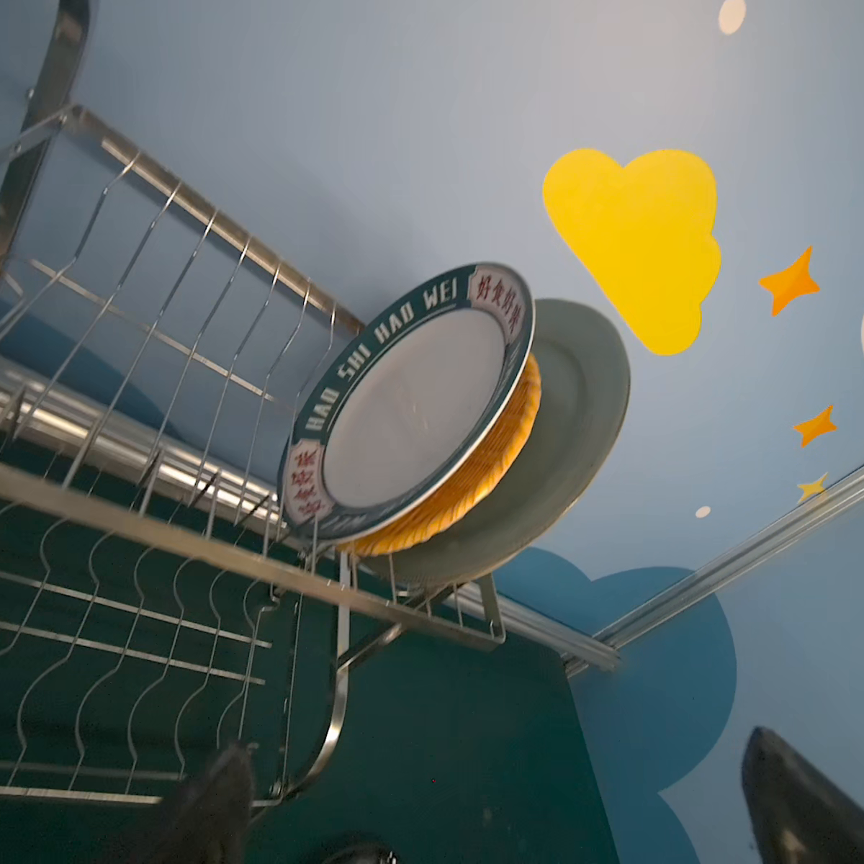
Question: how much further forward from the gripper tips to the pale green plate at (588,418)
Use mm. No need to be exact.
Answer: 208 millimetres.

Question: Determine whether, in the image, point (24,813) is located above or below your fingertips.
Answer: Below.

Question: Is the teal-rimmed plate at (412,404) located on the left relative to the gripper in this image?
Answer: Yep.

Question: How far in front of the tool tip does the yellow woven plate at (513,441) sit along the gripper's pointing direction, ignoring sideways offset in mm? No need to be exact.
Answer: 187 millimetres.

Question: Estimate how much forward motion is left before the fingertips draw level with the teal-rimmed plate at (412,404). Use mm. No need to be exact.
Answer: 244 millimetres.

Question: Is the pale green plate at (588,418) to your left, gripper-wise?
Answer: Nope.

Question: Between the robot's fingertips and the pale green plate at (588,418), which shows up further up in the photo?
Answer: The pale green plate at (588,418).

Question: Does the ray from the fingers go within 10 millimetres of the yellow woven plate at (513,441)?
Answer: Nope.

